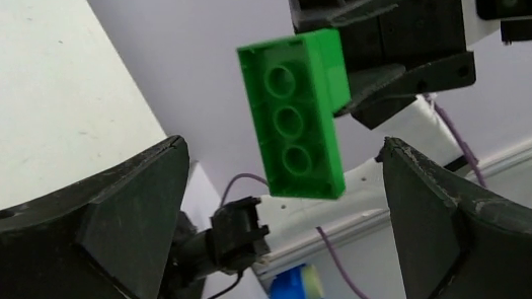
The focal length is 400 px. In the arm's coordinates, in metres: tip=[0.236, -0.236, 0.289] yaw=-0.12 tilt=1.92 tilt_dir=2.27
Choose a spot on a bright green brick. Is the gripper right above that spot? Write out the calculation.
Bright green brick: pixel (293, 75)
Spot straight below the gripper: (284, 144)
Error right in the picture ≈ -0.021 m, ignoring height (the point only appears right of the landing spot because of the viewpoint)
Error up in the picture ≈ 0.000 m
Picture right, in the arm's axes = (cos(yaw), sin(yaw)) = (cos(-0.12), sin(-0.12)) = (0.993, -0.120)
Picture up, in the arm's axes = (-sin(yaw), cos(yaw)) = (0.120, 0.993)
Move = error right * picture right + error up * picture up = -0.021 * (0.993, -0.120) + 0.000 * (0.120, 0.993) = (-0.021, 0.003) m
Goal = tip + move = (0.236, -0.236) + (-0.021, 0.003) = (0.215, -0.233) m
Distance to move = sqrt((-0.021)^2 + 0.003^2) = 0.021 m
Lined up (within 0.02 m)? 0.021 >= 0.02, so no
